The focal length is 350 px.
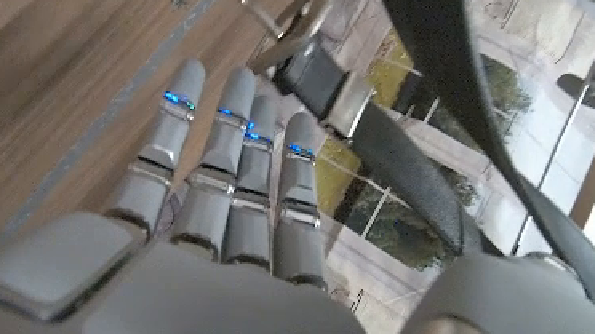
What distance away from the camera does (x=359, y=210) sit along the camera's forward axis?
0.56 metres

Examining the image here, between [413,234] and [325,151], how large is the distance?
181 millimetres

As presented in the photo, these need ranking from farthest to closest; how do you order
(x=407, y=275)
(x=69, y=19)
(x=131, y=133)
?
(x=407, y=275), (x=131, y=133), (x=69, y=19)

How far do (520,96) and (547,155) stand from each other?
0.320ft

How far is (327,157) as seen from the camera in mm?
591

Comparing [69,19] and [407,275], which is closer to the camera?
[69,19]

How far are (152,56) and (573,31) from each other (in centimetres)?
68.9

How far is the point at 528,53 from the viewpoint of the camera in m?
0.62

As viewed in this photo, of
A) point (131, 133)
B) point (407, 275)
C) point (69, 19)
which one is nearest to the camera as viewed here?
point (69, 19)

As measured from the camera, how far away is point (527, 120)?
59.5 cm

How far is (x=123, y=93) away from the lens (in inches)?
11.91

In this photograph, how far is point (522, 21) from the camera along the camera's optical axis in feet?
2.10

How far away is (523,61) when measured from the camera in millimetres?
617

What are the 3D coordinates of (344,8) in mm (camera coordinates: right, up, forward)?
(83, 269, 684)

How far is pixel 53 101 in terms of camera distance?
0.24 meters

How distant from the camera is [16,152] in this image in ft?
0.76

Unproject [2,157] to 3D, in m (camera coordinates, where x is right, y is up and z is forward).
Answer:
(-0.197, 0.006, 0.221)

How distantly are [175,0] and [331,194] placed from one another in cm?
35.7

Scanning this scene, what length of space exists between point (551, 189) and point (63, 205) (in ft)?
2.22

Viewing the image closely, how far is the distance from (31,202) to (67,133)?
0.200 ft

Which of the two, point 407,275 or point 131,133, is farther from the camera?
point 407,275

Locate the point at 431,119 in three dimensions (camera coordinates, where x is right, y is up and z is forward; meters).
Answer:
(0.207, 0.068, 0.586)
